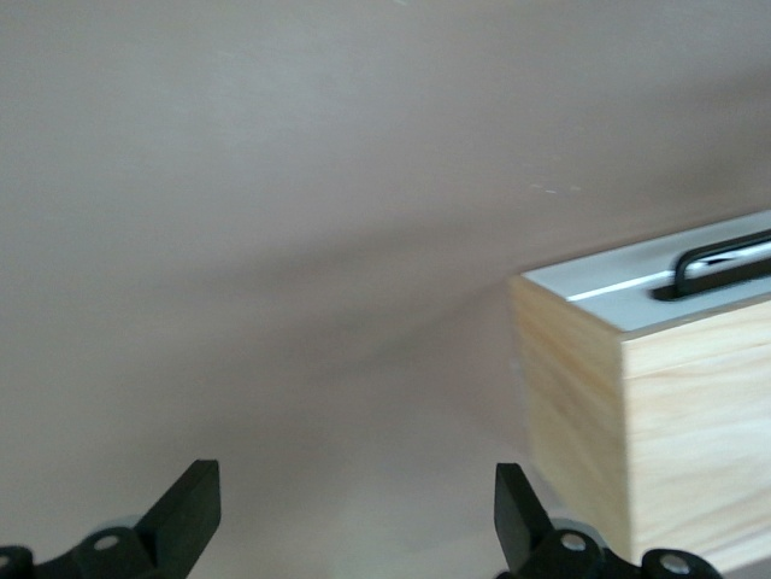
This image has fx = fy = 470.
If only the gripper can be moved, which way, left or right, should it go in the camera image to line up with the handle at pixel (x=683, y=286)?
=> right
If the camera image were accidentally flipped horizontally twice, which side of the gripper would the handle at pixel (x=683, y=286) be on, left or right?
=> right
